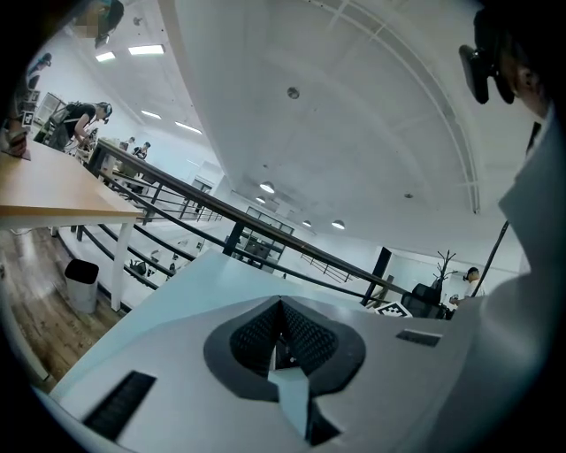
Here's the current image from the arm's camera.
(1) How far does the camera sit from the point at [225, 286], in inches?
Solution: Approx. 16.5 in
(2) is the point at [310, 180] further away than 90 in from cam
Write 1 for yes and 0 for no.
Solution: 1
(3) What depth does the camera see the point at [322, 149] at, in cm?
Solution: Approx. 286.1 cm
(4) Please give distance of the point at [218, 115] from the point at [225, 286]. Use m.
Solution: Approx. 2.799 m
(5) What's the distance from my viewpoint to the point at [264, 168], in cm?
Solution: Approx. 457.7 cm
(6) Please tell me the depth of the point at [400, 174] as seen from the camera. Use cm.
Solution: Approx. 222.6 cm
